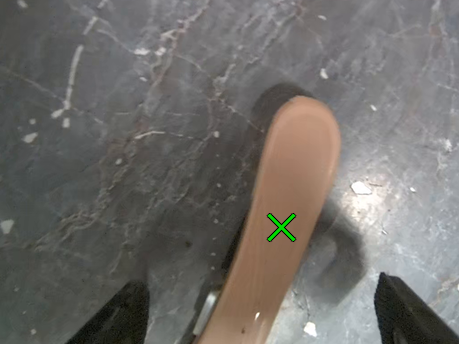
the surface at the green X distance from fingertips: 2.6 cm
